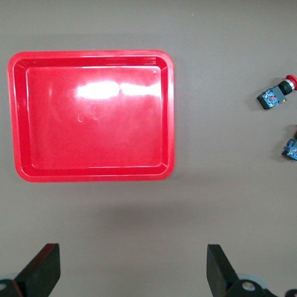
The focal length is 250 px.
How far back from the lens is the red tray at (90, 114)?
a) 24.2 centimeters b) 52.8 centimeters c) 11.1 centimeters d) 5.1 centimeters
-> b)
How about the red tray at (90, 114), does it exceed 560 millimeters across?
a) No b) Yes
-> a)
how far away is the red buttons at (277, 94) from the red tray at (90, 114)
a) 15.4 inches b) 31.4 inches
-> a)
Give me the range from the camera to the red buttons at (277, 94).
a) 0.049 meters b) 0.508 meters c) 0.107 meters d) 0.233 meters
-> b)
